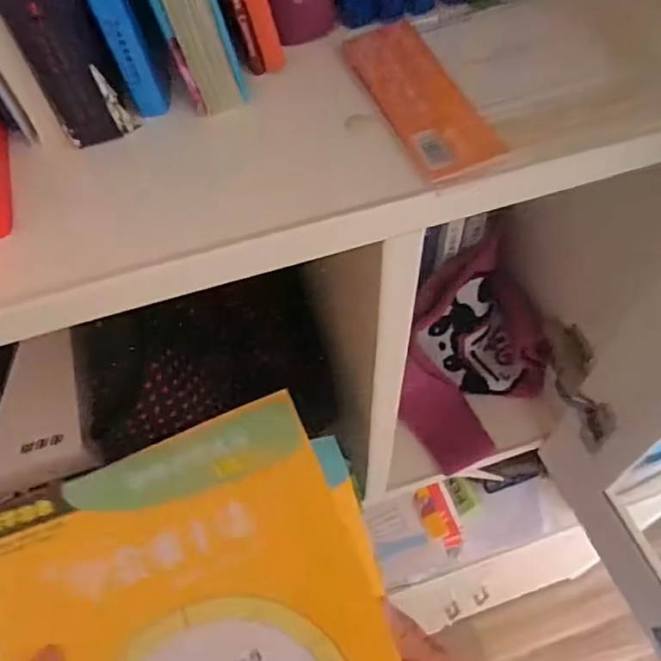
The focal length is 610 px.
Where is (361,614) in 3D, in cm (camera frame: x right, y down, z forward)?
(1.9, 17.5, 37.4)

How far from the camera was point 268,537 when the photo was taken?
386mm

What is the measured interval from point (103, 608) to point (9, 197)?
0.834 feet

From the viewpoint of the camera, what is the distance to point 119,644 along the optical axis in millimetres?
366

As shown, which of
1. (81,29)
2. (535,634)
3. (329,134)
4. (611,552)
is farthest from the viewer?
(535,634)

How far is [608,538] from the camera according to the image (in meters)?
0.505

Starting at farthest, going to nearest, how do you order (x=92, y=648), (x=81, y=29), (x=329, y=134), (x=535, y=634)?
(x=535, y=634) > (x=92, y=648) > (x=329, y=134) > (x=81, y=29)

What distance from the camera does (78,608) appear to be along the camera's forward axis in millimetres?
368

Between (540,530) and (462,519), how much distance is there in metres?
0.117

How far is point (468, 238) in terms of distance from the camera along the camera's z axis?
0.513 metres

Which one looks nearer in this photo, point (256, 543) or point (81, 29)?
point (81, 29)

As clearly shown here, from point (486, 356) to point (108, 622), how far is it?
40.1 cm

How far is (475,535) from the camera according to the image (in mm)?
901

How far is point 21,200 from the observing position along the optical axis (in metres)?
0.254

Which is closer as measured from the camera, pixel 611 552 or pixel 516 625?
pixel 611 552

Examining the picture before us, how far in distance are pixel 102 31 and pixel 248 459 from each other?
260 millimetres

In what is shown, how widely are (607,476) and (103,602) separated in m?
0.382

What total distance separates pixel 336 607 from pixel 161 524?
12.3 centimetres

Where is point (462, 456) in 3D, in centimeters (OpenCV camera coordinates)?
(12.2, 11.6, 55.9)

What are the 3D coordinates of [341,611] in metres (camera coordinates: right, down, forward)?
(0.007, 0.173, 0.374)

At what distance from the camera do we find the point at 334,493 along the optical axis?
400 mm

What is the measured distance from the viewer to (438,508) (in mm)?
818

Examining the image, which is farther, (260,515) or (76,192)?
(260,515)
